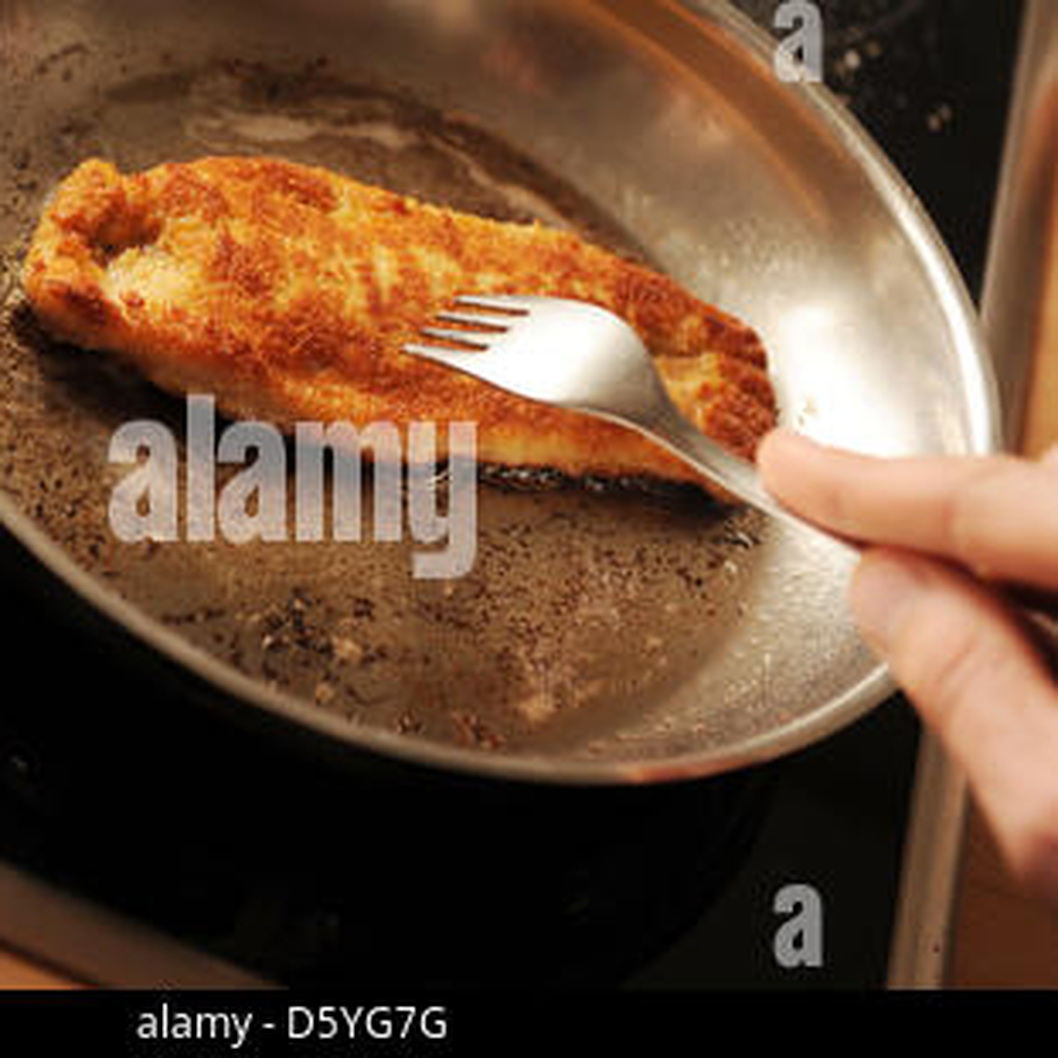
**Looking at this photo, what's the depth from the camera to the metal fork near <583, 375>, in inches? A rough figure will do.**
That's 16 in.

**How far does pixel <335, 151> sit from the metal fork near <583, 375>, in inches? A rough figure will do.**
It's about 4 in.

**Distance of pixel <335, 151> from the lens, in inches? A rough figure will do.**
About 19 in.

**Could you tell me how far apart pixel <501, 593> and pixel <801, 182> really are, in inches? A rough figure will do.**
About 6 in, straight-line.

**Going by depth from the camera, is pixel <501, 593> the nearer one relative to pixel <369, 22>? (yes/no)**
yes

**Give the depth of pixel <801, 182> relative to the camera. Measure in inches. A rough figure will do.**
The camera is 19 in from pixel <801, 182>.

